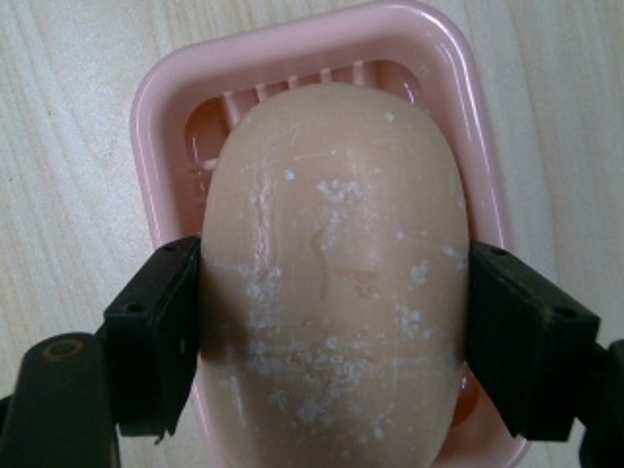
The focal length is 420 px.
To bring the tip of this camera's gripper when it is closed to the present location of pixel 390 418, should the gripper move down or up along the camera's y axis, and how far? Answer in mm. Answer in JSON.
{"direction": "down", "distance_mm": 22}

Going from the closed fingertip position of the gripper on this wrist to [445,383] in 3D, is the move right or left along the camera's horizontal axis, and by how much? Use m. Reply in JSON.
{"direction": "right", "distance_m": 0.021}

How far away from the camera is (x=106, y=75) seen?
12.8 centimetres

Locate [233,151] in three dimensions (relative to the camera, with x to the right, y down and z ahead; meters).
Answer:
(-0.014, -0.015, 0.074)

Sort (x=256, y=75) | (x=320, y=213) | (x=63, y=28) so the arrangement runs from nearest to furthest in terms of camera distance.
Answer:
(x=320, y=213) < (x=256, y=75) < (x=63, y=28)

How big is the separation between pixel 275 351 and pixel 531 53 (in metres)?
0.118

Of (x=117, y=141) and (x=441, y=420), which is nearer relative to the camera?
(x=441, y=420)

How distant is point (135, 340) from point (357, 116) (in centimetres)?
5.1

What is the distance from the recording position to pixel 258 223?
69mm

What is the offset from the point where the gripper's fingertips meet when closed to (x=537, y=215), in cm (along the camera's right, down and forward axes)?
(6.7, -1.4, 2.0)

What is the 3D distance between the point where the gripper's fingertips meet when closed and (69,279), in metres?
0.084

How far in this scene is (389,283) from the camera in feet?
0.225

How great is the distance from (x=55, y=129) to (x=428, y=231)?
0.121 metres

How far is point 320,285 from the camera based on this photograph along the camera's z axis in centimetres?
6.8

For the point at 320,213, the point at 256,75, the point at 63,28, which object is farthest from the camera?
the point at 63,28

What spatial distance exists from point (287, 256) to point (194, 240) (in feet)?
0.122

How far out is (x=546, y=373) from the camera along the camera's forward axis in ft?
0.213

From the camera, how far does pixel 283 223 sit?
0.069 meters

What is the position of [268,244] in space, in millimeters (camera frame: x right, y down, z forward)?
(-7, 2, 69)

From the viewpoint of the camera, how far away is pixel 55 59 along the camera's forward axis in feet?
0.418

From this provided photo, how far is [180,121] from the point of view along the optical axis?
9.9cm

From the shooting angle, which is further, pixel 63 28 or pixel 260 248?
pixel 63 28

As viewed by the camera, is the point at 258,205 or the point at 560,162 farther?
the point at 560,162

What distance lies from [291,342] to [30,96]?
122mm

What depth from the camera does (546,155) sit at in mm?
131

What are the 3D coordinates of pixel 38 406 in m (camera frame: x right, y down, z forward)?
(-0.034, 0.022, 0.050)

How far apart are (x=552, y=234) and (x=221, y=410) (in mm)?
111
